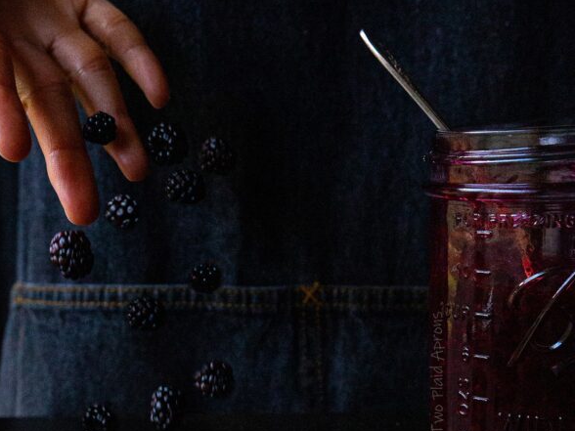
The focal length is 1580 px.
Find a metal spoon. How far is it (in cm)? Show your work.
Location: (404, 80)
Opposite edges: (361, 30), (446, 129)
Size in pixels = sqrt((446 - 361)**2 + (129 - 30)**2) = 130 px
Real size ~ 6.5 cm
Depth = focal length * real size / size in pixels = 1580 * 6.5 / 130 = 79.0 cm
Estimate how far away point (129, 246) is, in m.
0.998
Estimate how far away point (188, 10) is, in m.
0.964
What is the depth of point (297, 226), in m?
0.986
